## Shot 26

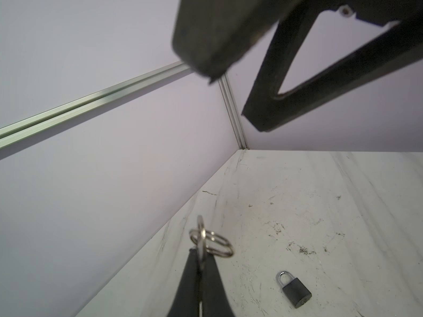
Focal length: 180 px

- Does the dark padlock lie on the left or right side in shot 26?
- right
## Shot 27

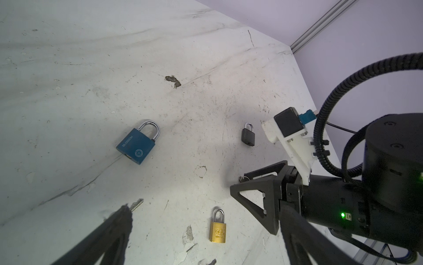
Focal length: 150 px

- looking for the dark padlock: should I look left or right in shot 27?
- left
